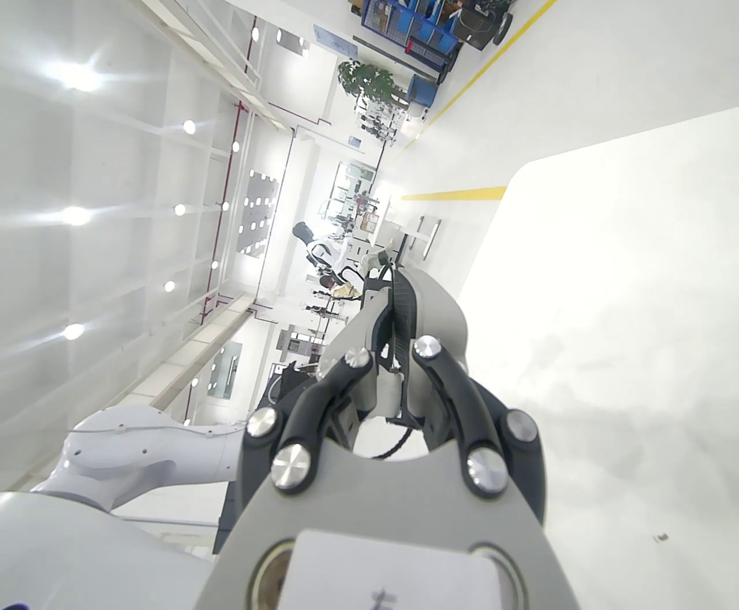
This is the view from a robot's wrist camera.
the spot at pixel (x=115, y=353) z-depth	440 centimetres.
camera range gap the spot at pixel (x=422, y=110) over the spot at pixel (x=355, y=325)	488 centimetres.
the spot at pixel (x=452, y=69) depth from viewpoint	413 centimetres.
